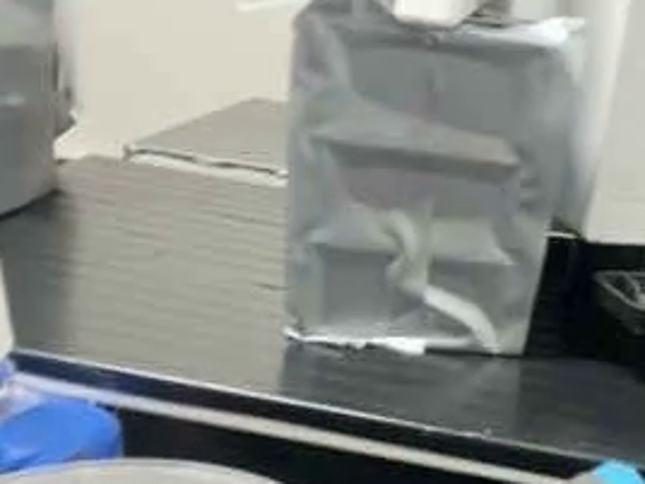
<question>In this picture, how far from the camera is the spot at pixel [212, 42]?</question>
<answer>121.3 cm</answer>
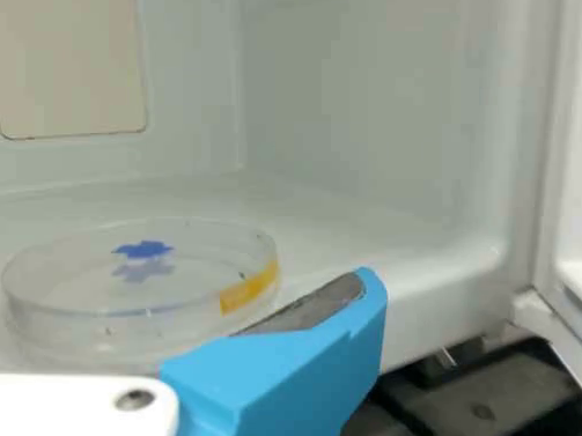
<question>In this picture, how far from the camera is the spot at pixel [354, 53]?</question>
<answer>30.6 cm</answer>
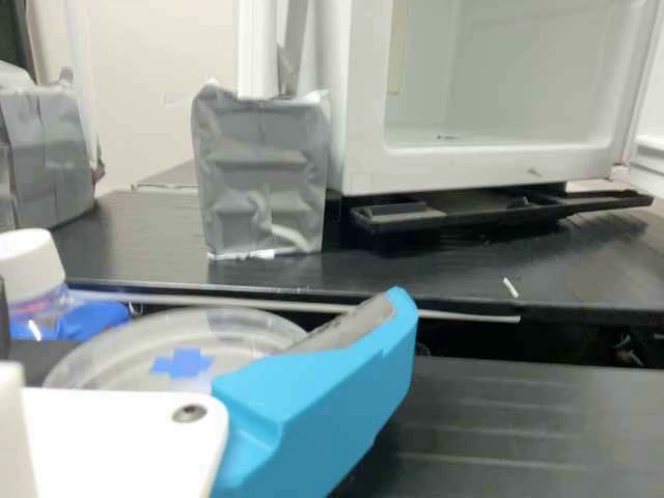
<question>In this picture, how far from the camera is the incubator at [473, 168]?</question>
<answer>39.9 cm</answer>
